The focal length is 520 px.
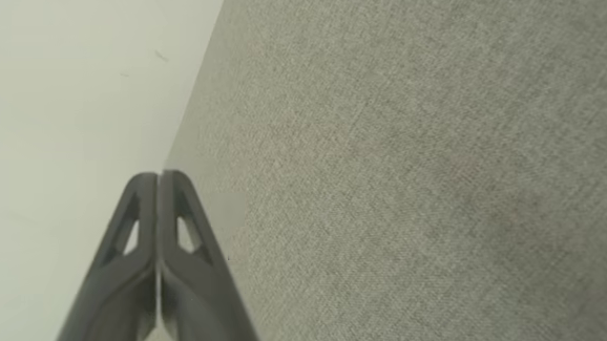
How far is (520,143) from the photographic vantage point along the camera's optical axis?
0.548 ft

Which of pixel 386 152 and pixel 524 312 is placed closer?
pixel 524 312

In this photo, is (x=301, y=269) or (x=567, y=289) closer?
(x=567, y=289)

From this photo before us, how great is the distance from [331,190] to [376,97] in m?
0.044

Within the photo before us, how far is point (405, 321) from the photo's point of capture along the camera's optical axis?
0.609 ft

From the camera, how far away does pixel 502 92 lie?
17.6 cm

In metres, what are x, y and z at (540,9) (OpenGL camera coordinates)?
(0.068, 0.048, -0.171)

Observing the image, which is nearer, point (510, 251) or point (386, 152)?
point (510, 251)

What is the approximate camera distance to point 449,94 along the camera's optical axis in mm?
192

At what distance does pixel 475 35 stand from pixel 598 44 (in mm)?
41

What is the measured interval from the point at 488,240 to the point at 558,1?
0.072 m

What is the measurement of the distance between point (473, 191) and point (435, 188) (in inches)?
0.58

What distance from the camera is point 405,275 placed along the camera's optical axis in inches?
7.47

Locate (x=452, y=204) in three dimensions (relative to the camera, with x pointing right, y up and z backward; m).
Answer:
(0.046, -0.011, -0.181)

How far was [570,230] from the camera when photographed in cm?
15.0

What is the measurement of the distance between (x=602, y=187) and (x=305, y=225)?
0.125 m

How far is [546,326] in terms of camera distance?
0.149 metres

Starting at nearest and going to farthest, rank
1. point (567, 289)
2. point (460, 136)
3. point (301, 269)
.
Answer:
1. point (567, 289)
2. point (460, 136)
3. point (301, 269)

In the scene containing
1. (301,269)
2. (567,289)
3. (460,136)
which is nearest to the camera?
(567,289)

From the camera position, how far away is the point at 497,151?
172mm

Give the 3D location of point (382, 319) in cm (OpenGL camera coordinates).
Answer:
(2.7, -5.3, -19.4)

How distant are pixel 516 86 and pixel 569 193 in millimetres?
37

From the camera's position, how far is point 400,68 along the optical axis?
0.216m
